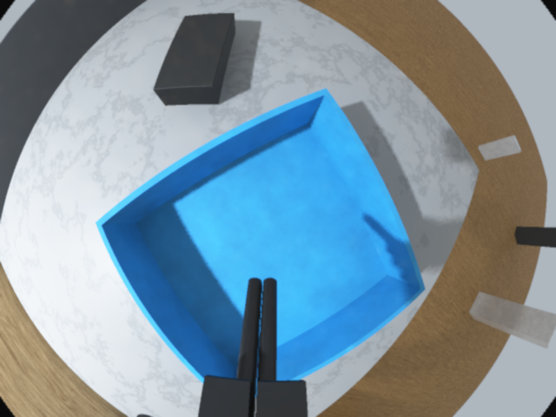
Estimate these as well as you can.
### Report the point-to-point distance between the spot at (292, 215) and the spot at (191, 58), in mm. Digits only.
232

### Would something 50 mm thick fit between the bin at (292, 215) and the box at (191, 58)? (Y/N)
Y

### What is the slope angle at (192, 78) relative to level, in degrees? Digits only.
0

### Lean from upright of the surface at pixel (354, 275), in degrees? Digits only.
90

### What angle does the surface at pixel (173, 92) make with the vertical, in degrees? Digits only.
1

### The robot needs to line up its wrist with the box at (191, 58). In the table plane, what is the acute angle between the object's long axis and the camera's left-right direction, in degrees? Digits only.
86

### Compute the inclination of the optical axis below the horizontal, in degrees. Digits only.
83

